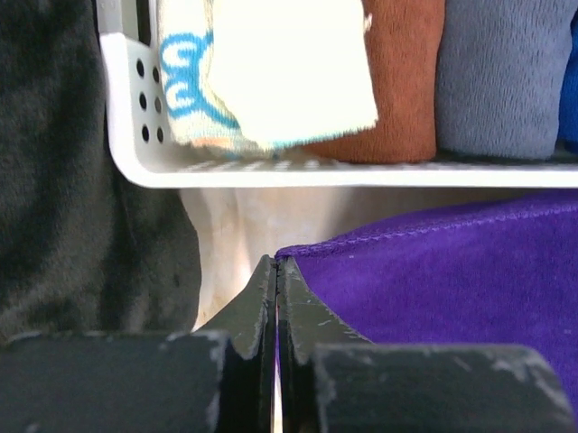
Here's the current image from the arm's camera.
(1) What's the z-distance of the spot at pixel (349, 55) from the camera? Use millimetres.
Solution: ~147 mm
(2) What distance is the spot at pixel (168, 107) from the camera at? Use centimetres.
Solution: ~18.0 cm
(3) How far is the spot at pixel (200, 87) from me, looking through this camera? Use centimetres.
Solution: ~17.4 cm
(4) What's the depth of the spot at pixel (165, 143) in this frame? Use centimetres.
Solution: ~19.3 cm
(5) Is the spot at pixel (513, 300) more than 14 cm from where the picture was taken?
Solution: yes
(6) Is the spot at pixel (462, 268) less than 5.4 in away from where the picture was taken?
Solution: no
